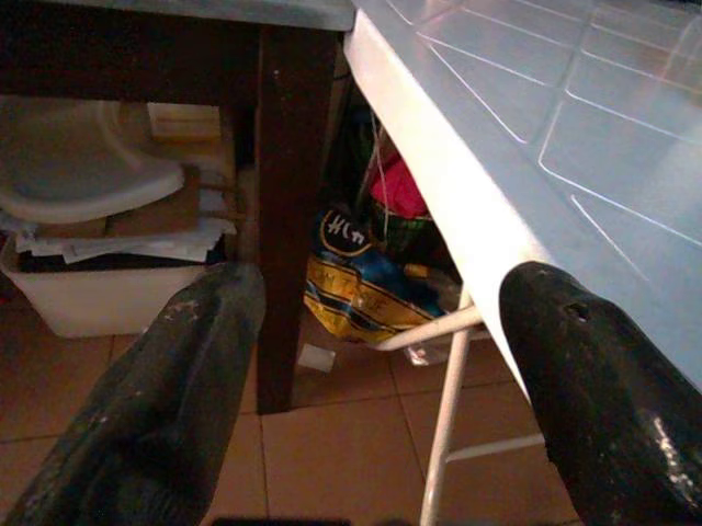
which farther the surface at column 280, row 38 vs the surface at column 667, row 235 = surface at column 280, row 38
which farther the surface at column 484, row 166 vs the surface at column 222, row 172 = surface at column 222, row 172
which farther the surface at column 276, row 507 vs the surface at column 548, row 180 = surface at column 276, row 507
